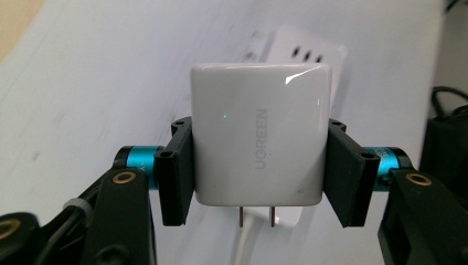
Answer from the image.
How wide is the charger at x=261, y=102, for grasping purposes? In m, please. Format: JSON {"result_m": 0.049}
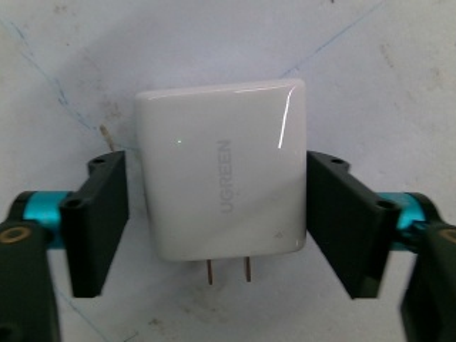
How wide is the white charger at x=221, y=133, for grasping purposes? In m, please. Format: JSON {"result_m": 0.044}
